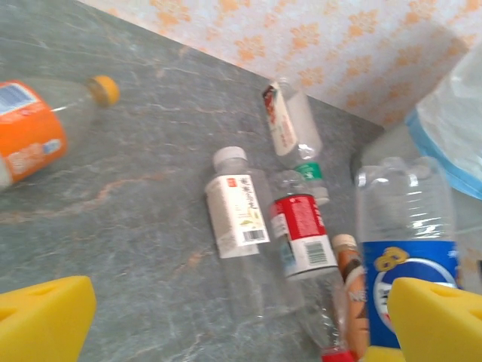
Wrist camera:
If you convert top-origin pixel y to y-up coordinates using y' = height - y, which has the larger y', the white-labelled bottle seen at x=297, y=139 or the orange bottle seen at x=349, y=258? the white-labelled bottle
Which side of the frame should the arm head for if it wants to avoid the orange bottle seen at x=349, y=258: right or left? left
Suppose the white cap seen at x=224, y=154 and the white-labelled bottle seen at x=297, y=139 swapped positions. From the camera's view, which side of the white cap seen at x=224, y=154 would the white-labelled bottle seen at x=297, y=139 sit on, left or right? left
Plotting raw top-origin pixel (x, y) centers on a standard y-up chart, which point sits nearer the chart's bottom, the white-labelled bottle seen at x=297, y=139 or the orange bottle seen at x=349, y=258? the white-labelled bottle
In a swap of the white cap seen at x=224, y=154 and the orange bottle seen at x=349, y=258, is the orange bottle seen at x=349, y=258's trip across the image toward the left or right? left
